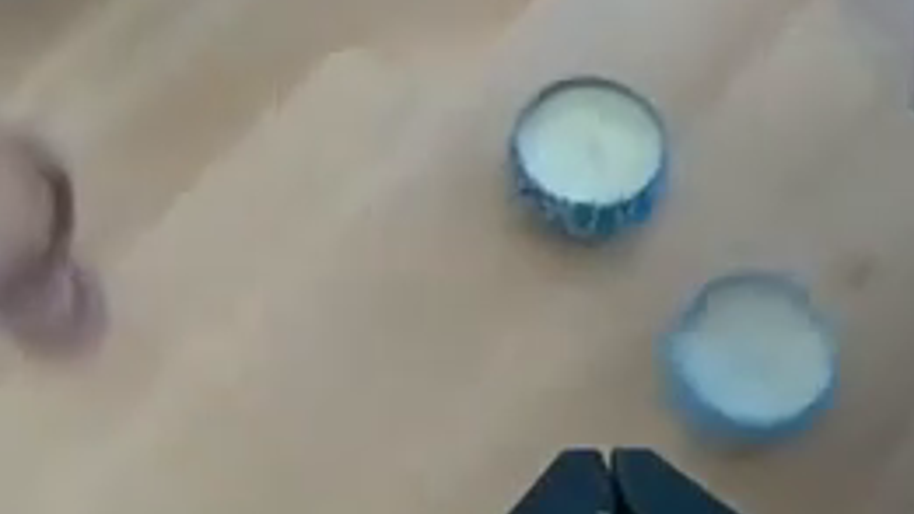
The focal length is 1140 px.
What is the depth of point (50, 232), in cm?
36.7
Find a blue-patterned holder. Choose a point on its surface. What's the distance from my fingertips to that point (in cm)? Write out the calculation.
Where the fingertips would meet: pixel (599, 500), depth: about 11.0 cm
Blue-patterned holder: pixel (712, 424), depth: about 40.8 cm
Forward = object depth - fingertip depth = 40.8 - 11.0 = 29.8 cm
Right of the fingertips: about 6.8 cm
Down from the fingertips: about 2.5 cm
Total distance = sqrt(forward^2 + right^2 + down^2) = sqrt(29.8^2 + 6.8^2 + 2.5^2) = 30.7 cm
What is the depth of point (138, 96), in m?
0.48
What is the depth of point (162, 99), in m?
0.48
